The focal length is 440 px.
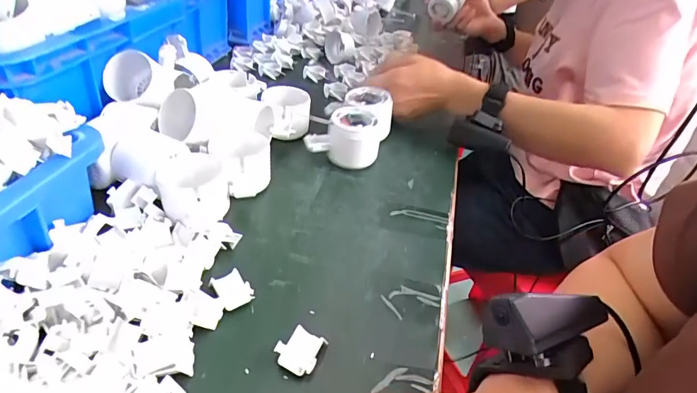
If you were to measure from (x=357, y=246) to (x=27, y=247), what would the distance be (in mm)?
253

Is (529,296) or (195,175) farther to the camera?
(195,175)

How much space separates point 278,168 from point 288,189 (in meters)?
0.036

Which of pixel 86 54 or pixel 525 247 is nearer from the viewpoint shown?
pixel 86 54

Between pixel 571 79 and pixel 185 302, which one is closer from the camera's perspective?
pixel 185 302

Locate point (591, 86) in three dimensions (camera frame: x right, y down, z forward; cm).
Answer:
(31.3, -14.2, 56.7)

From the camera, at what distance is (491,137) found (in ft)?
1.730

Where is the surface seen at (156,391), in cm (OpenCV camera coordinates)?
(-11.6, 11.7, 26.5)

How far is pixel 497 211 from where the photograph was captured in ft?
2.414

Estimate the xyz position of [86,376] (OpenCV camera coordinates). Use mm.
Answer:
(-155, 106, 261)

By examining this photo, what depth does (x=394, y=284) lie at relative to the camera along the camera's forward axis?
36.7 cm

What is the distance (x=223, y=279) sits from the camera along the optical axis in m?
0.340

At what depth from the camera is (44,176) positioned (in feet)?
1.033

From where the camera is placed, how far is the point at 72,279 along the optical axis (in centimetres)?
31.1

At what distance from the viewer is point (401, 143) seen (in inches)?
22.21

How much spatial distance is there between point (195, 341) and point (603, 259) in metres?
0.319

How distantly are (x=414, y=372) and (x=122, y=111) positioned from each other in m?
0.360

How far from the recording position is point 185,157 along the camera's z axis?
41.1 centimetres

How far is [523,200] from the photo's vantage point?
2.426 ft

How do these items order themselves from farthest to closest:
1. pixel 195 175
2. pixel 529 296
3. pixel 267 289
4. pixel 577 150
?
pixel 577 150 → pixel 195 175 → pixel 267 289 → pixel 529 296

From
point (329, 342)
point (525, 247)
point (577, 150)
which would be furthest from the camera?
point (525, 247)

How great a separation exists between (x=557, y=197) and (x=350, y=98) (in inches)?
16.69

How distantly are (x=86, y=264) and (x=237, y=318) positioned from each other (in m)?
0.115
